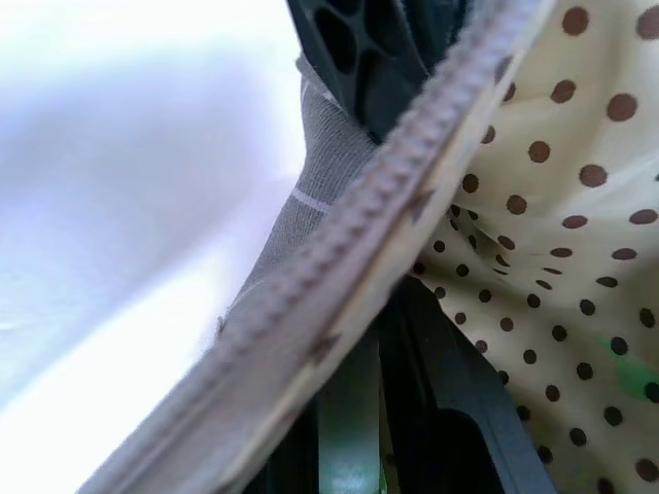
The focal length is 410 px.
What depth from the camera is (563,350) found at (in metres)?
0.087

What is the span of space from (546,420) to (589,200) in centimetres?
5.0

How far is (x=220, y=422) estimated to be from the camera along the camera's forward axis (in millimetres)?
49

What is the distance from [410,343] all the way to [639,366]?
0.046 meters

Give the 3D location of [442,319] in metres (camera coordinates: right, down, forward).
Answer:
(0.020, 0.013, 0.070)

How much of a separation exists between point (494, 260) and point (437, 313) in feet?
0.095

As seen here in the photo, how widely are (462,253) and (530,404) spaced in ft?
0.120

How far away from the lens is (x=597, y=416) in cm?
8.0

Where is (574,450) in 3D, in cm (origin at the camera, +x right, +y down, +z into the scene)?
(5.0, 4.1, 8.0)

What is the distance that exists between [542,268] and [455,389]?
3.9 centimetres

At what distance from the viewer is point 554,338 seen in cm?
8.9

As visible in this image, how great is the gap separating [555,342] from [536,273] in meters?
0.017

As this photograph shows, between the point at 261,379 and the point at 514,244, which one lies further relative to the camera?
the point at 514,244

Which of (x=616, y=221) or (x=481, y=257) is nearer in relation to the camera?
(x=616, y=221)

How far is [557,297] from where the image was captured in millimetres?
87

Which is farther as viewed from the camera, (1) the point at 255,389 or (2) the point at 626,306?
(2) the point at 626,306

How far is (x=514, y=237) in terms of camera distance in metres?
0.080

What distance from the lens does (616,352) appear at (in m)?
0.079

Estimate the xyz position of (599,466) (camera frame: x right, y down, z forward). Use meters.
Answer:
(0.052, 0.042, 0.077)

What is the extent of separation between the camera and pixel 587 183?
6.4cm

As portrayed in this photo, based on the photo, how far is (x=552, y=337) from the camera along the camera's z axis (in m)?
0.089
